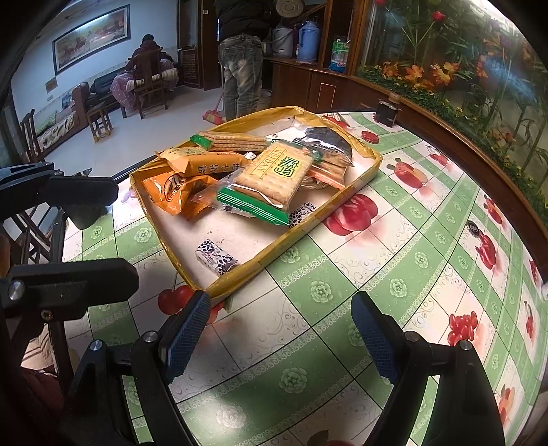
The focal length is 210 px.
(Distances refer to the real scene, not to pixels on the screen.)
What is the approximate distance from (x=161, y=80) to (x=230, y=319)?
352.5 cm

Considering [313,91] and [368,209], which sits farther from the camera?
[313,91]

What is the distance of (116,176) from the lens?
25.4 cm

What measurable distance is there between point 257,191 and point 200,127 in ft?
7.801

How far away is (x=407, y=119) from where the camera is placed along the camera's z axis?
3.024ft

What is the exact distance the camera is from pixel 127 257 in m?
0.184

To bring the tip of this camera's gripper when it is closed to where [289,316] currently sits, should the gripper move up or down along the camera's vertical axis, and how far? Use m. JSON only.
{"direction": "down", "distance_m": 0.032}

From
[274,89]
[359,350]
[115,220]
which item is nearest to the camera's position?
[359,350]

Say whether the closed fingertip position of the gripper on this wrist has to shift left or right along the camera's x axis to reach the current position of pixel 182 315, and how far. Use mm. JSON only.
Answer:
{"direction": "left", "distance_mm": 46}

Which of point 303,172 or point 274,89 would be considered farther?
point 274,89

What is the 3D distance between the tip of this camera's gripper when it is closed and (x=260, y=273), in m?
0.063

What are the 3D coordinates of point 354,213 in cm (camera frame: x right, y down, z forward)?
(9.1, -2.6, 24.3)

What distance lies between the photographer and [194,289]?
142 mm

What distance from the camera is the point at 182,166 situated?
7.23 inches

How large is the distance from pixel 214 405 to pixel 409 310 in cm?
19.7

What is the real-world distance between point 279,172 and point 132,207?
20.1 cm

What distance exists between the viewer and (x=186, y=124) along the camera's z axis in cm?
210.3

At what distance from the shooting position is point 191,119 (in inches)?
85.84

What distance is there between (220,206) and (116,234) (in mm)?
138

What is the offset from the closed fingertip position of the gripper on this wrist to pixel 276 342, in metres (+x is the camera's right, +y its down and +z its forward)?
(-0.003, 0.050, 0.024)

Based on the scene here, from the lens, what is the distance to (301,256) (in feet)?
0.666

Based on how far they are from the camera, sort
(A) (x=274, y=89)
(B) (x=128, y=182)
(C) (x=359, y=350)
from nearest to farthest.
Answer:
(C) (x=359, y=350), (B) (x=128, y=182), (A) (x=274, y=89)

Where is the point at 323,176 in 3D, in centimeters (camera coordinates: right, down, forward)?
(4.8, -6.3, 21.9)

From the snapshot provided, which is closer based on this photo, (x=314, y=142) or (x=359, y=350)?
(x=359, y=350)

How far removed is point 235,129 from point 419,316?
0.337 metres

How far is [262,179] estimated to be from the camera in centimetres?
16.5

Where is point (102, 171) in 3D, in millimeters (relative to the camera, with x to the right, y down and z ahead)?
(-1864, -678, 1569)
